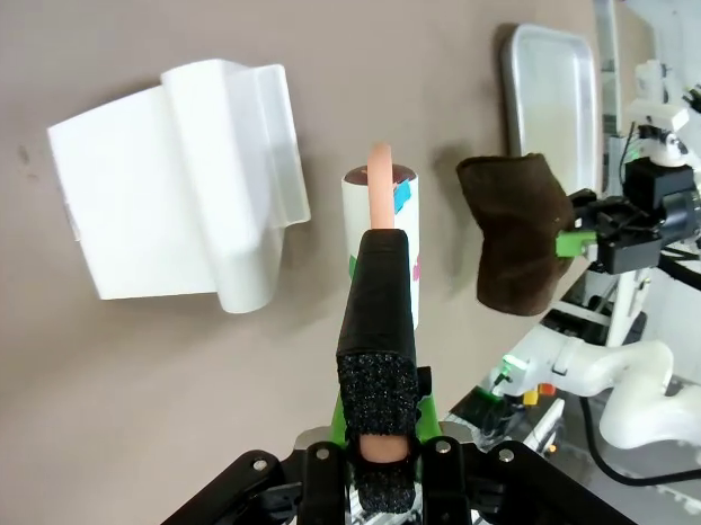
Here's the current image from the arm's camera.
(1) Tell me the distance between the camera and the point at (490, 489).
Solution: 90 mm
(2) The point at (404, 414) is how far from the point at (131, 486)?
Solution: 260 mm
(3) Depth estimate for the point at (374, 425), please.
Solution: 100 mm
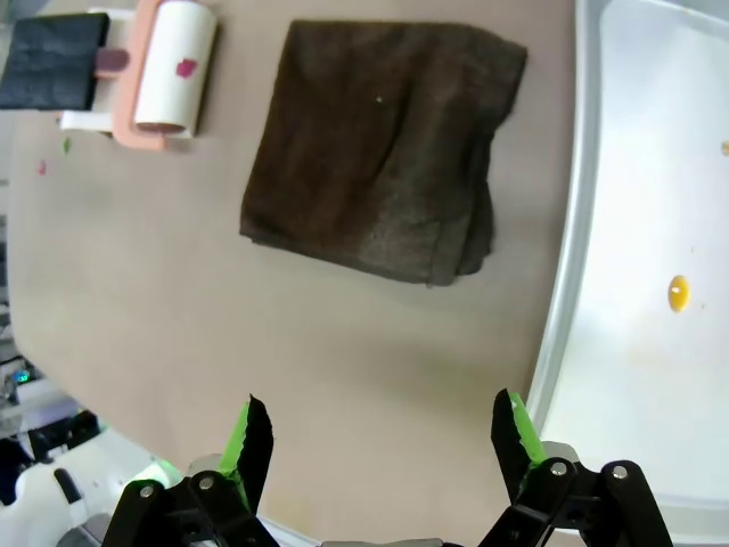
(4) Tell me the distance between the camera and the point at (535, 169).
Solution: 223 mm
(5) The point at (590, 430) is how far from the point at (48, 418)?
Solution: 2375 mm
(6) Depth estimate for the point at (355, 168), please.
Solution: 253 mm
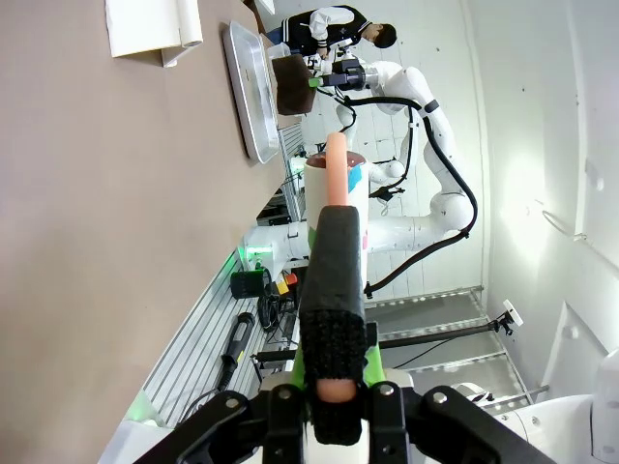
(7) Tell me the distance between the camera and the point at (377, 263).
Solution: 4062 mm
(8) The point at (493, 360) is how far from the point at (555, 351)?
Solution: 792 mm
(9) Depth estimate for the point at (525, 14), please.
Solution: 1944 mm
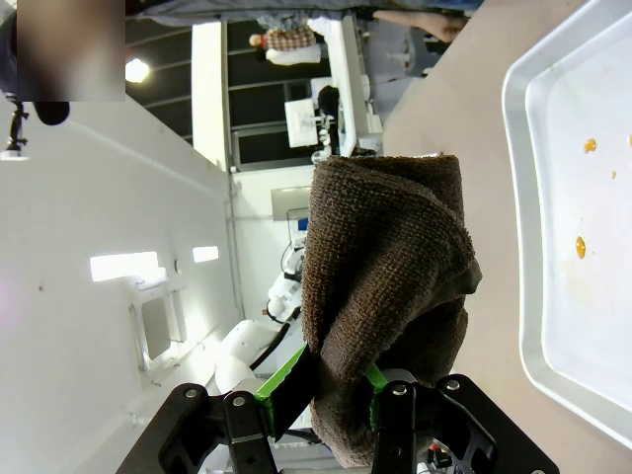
(10) Tell me the distance between the camera and the point at (334, 352).
Solution: 117 mm
(11) The point at (448, 335) is how far from the point at (432, 58)?
Solution: 2261 mm
(12) Depth estimate for the point at (519, 41), please.
Solution: 330 mm
